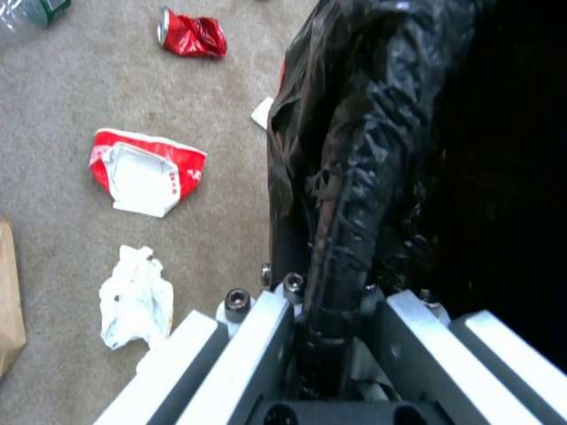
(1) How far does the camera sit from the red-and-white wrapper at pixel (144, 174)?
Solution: 41.4 cm
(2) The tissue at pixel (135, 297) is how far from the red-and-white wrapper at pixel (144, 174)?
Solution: 13.1 cm
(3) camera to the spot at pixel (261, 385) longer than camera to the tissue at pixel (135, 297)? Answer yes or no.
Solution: no
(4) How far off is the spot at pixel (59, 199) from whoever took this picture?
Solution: 39.2 cm
